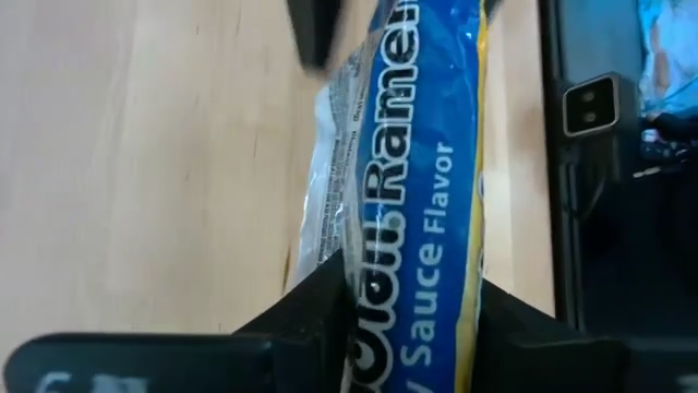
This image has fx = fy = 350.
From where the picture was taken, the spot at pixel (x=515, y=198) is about 30.4 centimetres away.
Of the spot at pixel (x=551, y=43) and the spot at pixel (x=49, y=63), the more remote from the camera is the spot at pixel (x=551, y=43).
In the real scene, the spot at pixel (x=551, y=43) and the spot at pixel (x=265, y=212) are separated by 31.4 centimetres, point to point.
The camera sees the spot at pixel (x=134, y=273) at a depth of 19.5 centimetres.
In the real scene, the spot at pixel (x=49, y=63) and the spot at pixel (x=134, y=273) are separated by 12.4 centimetres, point to point.
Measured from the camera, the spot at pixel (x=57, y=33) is 19.5 centimetres away.
